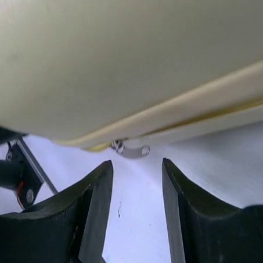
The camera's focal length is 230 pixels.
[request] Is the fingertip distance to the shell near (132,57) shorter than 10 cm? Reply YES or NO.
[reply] YES
